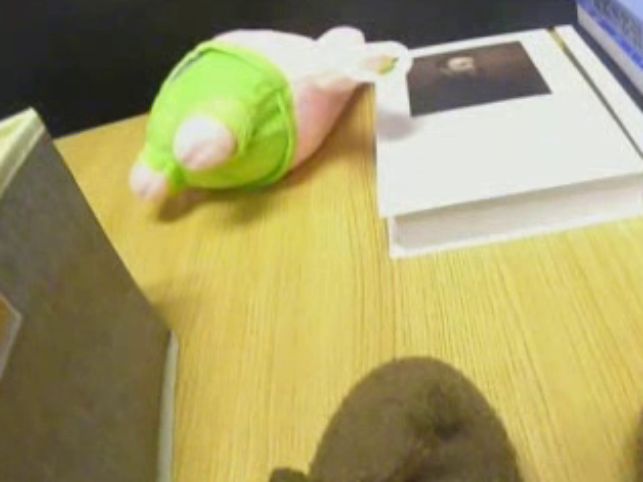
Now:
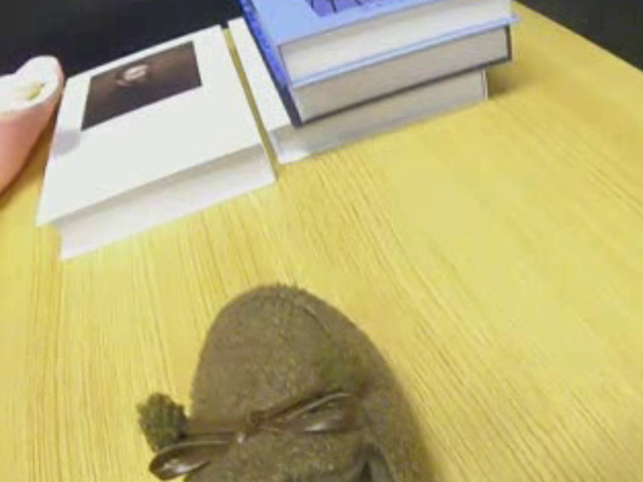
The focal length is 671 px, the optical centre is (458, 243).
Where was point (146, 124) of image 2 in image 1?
[496, 123]
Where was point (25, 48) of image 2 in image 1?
[323, 15]
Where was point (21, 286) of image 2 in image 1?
[335, 277]
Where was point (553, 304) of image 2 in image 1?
out of view
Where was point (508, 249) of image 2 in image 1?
out of view
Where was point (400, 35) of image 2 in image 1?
out of view
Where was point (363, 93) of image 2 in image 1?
out of view
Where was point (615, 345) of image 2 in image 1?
out of view
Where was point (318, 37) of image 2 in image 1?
out of view
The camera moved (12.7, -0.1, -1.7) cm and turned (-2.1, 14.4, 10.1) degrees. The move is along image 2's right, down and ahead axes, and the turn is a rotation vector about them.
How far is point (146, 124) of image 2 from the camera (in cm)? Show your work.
Same point in image 1: (496, 123)
Lens distortion: too large to triangulate
Depth ~ 45.6 cm
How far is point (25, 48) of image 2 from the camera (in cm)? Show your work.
Same point in image 1: (323, 15)
Lens distortion: too large to triangulate
Depth ~ 65.1 cm
